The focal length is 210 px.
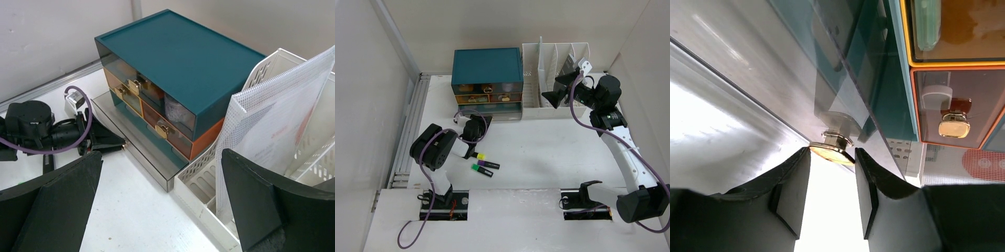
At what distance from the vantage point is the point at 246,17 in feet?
1.65

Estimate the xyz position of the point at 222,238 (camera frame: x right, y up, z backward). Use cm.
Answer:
(10.4, -21.1, -38.8)

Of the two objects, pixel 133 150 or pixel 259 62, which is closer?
pixel 259 62

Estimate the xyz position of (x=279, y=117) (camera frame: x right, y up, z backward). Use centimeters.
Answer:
(16.1, 1.2, -29.6)

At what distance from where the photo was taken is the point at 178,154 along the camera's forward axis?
0.54 meters

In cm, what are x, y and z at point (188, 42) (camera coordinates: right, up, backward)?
(4.6, 18.7, -46.7)

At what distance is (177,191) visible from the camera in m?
0.47

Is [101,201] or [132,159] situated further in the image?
[132,159]

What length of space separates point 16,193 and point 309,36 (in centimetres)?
52.9

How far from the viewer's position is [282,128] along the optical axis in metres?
0.32

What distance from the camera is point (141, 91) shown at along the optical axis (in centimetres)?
44.0

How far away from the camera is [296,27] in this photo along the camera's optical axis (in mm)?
428

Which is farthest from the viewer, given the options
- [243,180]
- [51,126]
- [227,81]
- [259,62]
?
[51,126]

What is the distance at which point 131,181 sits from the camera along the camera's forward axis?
0.51 metres

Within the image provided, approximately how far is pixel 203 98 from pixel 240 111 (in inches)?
5.13

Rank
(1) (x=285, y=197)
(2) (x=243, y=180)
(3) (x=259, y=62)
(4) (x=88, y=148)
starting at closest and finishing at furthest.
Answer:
(1) (x=285, y=197), (2) (x=243, y=180), (3) (x=259, y=62), (4) (x=88, y=148)

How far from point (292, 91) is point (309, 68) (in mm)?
39

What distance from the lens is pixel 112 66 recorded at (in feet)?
1.59

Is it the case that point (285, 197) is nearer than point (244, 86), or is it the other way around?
point (285, 197)

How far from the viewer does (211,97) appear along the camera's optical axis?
35.6 centimetres

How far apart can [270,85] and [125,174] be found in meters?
0.39

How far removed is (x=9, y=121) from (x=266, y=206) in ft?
1.41
